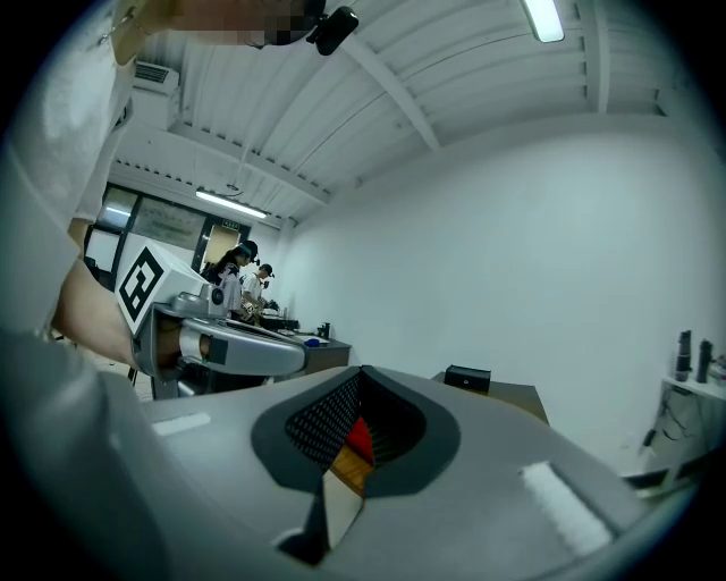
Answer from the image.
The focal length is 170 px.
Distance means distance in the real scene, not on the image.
Q1. How far does the spot at column 423, row 356 sit from the spot at column 414, row 192?
A1. Approximately 145 cm.

Q2. distance camera the spot at column 268, row 176
A2. Approximately 196 cm.

Q3. Please give distance of the spot at column 438, row 229 from the spot at column 394, row 151.
A3. Approximately 119 cm.

Q4. Which lies at a shorter distance from the camera: the spot at column 438, row 229 or the spot at column 414, row 192?
A4. The spot at column 438, row 229.

Q5. Find the real distance, not the image one, between the spot at column 268, row 176 and the spot at column 507, row 258.
A5. Approximately 281 cm.

